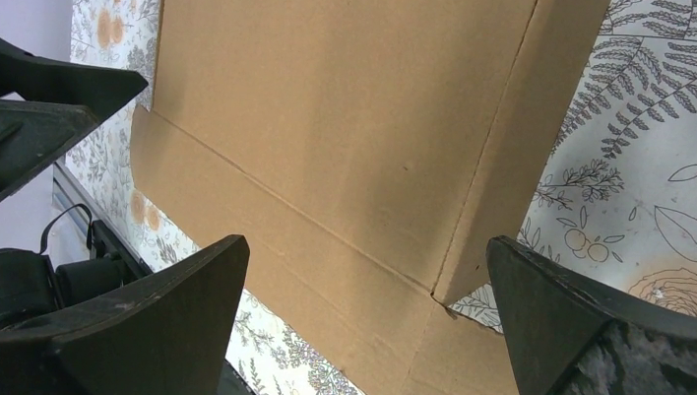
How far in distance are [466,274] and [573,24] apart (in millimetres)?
100

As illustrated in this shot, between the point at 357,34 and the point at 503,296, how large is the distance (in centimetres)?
11.9

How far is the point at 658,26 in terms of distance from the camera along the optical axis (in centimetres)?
15.7

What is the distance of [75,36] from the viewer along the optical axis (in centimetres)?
58.9

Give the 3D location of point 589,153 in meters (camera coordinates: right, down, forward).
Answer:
(0.104, -0.019, 0.178)

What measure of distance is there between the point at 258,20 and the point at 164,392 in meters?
0.187

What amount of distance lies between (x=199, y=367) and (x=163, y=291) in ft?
0.096

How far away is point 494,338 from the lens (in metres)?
0.157

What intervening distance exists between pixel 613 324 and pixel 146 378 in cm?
8.8

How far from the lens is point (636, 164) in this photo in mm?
166

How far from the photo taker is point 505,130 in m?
0.142

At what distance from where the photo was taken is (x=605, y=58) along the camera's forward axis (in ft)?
0.558

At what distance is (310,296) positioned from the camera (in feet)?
0.689

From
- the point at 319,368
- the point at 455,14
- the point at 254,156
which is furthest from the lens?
the point at 319,368

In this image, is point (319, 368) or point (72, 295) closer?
point (319, 368)

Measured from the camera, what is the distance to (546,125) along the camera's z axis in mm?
169

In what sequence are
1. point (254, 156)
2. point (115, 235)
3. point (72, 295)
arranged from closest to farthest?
point (254, 156) < point (72, 295) < point (115, 235)

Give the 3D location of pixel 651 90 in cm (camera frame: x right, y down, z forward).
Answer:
(12.0, -4.2, 16.0)

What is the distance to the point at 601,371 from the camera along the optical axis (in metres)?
0.076

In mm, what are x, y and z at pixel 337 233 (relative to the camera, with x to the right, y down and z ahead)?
(-5, 17, 197)

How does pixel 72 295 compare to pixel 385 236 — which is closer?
pixel 385 236

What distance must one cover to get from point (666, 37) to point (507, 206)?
0.088 m

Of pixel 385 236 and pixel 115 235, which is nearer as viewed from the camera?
pixel 385 236
